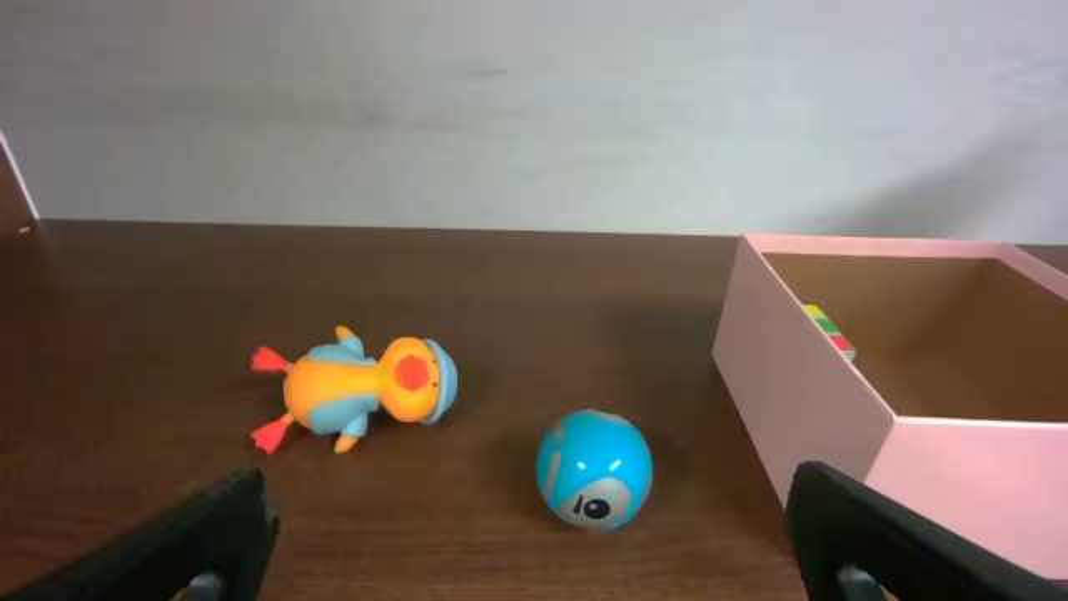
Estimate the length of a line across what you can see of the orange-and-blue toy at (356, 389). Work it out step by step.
Actual size ≈ 10.0 cm
Edge pixels: (284, 389), (456, 389)
Size in pixels = 456 - 284 = 172 px
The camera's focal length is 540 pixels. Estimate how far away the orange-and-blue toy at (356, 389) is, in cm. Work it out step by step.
Distance from the camera = focal length · actual size / size in pixels = 540 · 10.0 / 172 = 31.4 cm
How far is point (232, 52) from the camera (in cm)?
52.8
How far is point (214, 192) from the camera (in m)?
0.602
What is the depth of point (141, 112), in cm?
55.7
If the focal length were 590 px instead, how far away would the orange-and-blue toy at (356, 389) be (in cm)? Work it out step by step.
Distance from the camera = focal length · actual size / size in pixels = 590 · 10.0 / 172 = 34.3 cm
